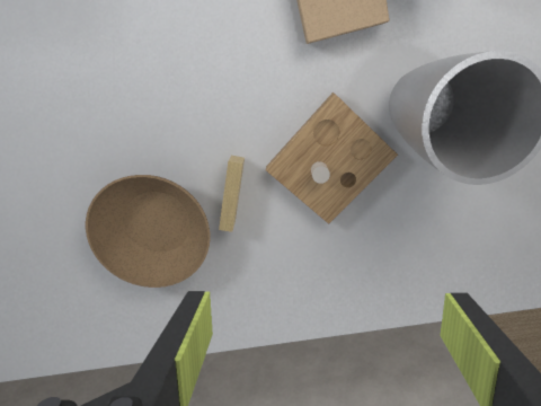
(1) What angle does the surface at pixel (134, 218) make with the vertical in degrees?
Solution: about 90 deg
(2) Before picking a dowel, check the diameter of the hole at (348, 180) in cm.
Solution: about 1.4 centimeters
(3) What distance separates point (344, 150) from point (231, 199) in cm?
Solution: about 10.3 centimeters
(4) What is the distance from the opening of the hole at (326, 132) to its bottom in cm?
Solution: about 0.4 centimeters
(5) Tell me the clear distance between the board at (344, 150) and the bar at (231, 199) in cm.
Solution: about 1.9 centimeters
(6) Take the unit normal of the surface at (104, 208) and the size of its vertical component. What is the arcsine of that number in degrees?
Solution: about 39 deg
